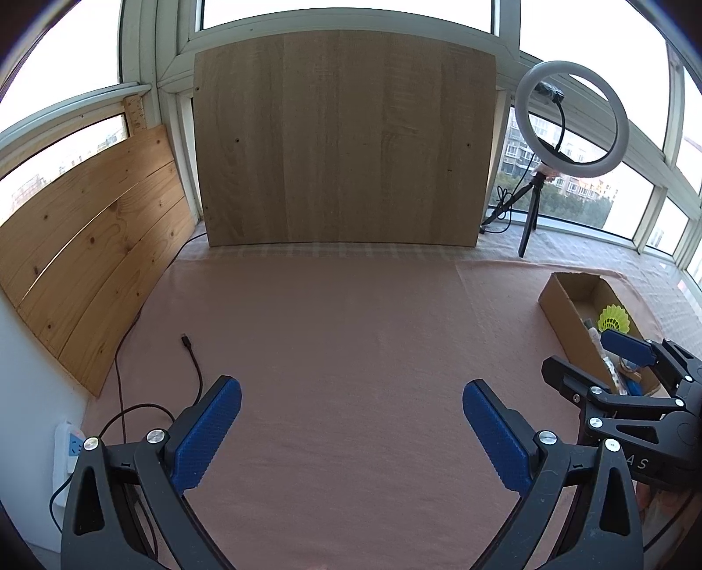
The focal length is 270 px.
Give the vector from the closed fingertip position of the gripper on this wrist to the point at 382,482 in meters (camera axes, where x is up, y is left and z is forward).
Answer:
(-0.145, -0.029, 0.089)

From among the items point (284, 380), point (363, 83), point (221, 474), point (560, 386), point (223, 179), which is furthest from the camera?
point (223, 179)

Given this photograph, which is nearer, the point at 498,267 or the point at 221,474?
the point at 221,474

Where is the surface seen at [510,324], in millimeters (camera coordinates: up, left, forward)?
(-39, -244, 365)

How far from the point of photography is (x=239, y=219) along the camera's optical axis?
1.548 feet

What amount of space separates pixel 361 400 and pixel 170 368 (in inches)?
10.14

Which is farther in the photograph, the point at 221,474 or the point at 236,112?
the point at 236,112

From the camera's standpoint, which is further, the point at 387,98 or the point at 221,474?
the point at 387,98

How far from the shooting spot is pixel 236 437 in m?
0.245

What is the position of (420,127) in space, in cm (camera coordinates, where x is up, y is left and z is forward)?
(29.6, -11.7, 38.7)

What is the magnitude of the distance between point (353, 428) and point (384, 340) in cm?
12.4

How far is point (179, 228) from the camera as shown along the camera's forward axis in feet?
1.599

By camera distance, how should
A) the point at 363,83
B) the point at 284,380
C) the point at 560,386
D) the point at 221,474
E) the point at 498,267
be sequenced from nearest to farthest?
the point at 560,386, the point at 221,474, the point at 284,380, the point at 363,83, the point at 498,267

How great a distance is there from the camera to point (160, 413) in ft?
0.818

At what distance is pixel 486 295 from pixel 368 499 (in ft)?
1.153

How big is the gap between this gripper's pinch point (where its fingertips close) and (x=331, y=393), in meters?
0.177

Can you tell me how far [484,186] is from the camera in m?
0.444

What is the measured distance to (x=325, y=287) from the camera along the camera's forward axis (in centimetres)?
41.7

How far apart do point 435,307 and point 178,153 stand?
605mm

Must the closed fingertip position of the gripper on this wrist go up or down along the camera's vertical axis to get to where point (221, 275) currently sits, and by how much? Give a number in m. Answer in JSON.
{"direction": "up", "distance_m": 0.077}

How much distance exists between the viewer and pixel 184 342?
1.057 feet

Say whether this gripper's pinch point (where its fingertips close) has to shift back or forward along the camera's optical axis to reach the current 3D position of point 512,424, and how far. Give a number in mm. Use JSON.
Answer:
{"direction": "back", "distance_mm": 60}

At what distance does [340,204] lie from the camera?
0.467m

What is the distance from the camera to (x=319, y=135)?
39.5 centimetres

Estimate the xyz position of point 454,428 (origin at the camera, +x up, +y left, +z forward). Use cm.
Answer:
(-14.2, -11.2, 25.9)

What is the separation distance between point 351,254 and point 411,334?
19.5 centimetres

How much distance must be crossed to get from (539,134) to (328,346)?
24.79 inches
